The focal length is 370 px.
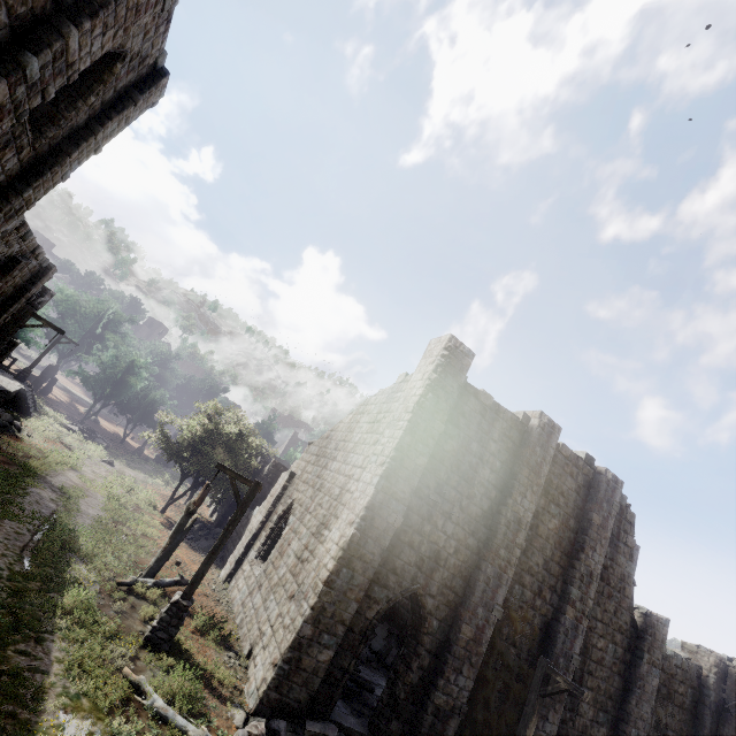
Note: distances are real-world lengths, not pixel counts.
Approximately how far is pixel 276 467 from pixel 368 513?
14729 mm

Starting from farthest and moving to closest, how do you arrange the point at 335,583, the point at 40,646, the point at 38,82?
the point at 335,583, the point at 40,646, the point at 38,82

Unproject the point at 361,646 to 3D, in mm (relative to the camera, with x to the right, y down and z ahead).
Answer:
(-186, 8206, 10828)

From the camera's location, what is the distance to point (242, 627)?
44.7 ft

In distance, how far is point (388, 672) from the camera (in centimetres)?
1725

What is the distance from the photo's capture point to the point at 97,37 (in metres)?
7.30

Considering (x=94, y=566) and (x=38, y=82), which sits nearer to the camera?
(x=38, y=82)

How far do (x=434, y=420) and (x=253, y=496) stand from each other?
6259 mm

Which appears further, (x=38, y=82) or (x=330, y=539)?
(x=330, y=539)

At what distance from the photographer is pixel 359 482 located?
12406mm

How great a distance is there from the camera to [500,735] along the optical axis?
483 inches

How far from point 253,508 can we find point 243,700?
14.7 metres

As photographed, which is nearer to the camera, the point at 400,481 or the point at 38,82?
the point at 38,82

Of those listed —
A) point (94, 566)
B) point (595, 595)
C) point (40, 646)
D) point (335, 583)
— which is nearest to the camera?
point (40, 646)

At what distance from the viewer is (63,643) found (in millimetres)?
8078

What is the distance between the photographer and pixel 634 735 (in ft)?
46.9

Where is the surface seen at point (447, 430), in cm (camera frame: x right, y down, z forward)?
(285, 224, 1313)

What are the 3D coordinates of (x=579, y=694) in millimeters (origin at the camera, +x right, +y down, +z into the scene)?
(5560, 8589, 9695)

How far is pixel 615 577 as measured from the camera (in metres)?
15.6

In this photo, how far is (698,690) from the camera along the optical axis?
54.7 feet

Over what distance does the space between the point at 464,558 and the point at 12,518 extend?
1515cm

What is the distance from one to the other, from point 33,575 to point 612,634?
799 inches

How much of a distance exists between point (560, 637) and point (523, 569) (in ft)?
8.77
